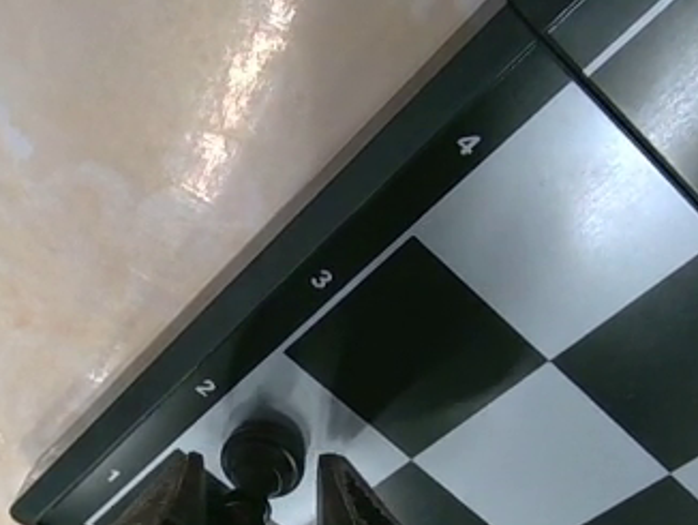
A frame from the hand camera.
Is the distance from the camera to the spot at (86, 309) smaller than the distance from the camera to the spot at (388, 260)?
no
How far is the spot at (688, 380) from where the picture was taken? Answer in metres. Answer in a sentence.
The spot at (688, 380) sits 0.138 m from the camera.
In this picture, how far from the camera is the spot at (84, 103)? Answer in metres. Answer in a sentence.
In camera coordinates, the spot at (84, 103) has a depth of 0.145 m.
Quick one: depth of the spot at (170, 129)? Answer in metres. Answer in a sentence.
In this image, the depth of the spot at (170, 129) is roughly 0.146 m.
What's the distance from my viewpoint to the spot at (624, 256)? Answer in metres. Answer in a sentence.
The distance between the camera and the spot at (624, 256) comes out to 0.130 m.
